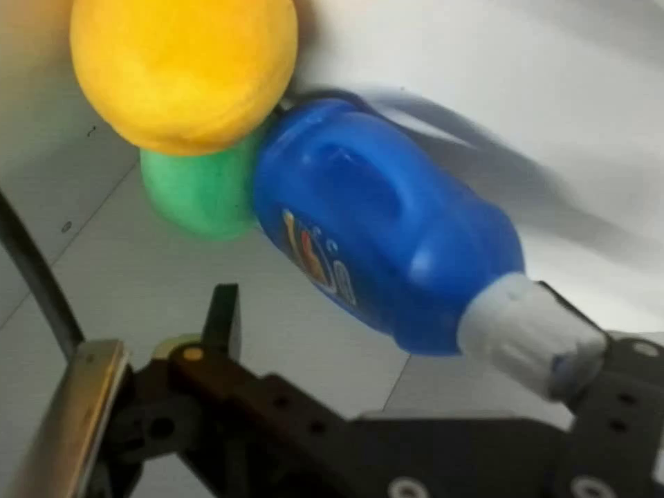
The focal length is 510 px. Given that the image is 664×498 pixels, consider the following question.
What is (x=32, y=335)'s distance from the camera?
0.929ft

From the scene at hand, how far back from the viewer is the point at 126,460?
0.10 metres

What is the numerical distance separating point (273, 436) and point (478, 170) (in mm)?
129

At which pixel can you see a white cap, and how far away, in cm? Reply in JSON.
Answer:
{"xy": [531, 335], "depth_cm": 13.6}

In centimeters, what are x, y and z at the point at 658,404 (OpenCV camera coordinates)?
(5.7, 2.8, 9.5)

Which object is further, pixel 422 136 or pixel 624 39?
pixel 422 136

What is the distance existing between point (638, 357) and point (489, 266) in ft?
0.13

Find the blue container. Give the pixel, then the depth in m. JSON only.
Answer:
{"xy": [392, 228], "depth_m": 0.150}

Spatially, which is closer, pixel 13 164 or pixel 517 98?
pixel 517 98

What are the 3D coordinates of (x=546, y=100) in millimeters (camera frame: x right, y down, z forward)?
(58, -41, 145)

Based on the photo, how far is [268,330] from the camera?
12.84 inches

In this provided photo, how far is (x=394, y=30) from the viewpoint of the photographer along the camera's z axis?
15.0cm

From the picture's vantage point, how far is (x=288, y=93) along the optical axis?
0.654 ft

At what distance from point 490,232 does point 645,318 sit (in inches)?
3.65

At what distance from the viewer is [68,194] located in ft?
0.81

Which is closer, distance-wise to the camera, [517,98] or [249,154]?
[517,98]

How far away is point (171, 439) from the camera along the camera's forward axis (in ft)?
0.37

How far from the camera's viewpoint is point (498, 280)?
0.471 ft

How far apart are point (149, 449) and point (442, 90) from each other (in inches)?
5.11
